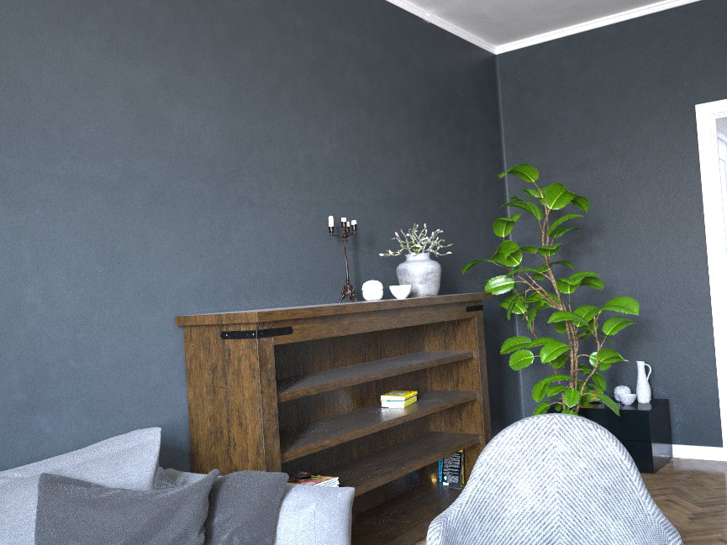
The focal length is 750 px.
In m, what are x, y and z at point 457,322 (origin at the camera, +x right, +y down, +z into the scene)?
(0.54, 0.29, 4.30)

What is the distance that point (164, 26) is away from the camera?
304 centimetres

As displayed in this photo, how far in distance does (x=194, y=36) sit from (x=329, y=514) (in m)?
2.06

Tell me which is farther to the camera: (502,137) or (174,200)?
(502,137)

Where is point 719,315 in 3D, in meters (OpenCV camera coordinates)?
(2.25, 0.27, 4.75)

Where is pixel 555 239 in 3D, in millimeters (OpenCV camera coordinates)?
(1390, -237, 5405)

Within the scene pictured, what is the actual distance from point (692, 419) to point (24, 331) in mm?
4143

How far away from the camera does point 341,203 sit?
12.9 ft

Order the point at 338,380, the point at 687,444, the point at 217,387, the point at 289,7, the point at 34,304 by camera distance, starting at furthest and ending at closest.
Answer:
the point at 687,444 → the point at 289,7 → the point at 338,380 → the point at 217,387 → the point at 34,304

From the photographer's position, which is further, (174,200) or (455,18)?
(455,18)

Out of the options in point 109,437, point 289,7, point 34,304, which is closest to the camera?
point 34,304

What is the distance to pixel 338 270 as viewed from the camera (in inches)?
153

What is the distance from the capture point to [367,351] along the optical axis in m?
3.96

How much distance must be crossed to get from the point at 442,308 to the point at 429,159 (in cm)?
124

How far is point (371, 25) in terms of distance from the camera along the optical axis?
14.1ft

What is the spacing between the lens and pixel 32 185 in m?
2.52

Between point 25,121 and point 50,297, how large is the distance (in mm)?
607

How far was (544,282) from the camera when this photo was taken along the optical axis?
546cm

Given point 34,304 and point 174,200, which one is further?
point 174,200

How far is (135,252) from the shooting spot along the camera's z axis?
112 inches

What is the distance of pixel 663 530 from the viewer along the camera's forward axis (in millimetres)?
1876

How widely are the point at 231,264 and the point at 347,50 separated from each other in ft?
5.01

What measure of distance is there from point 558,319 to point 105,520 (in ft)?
8.98
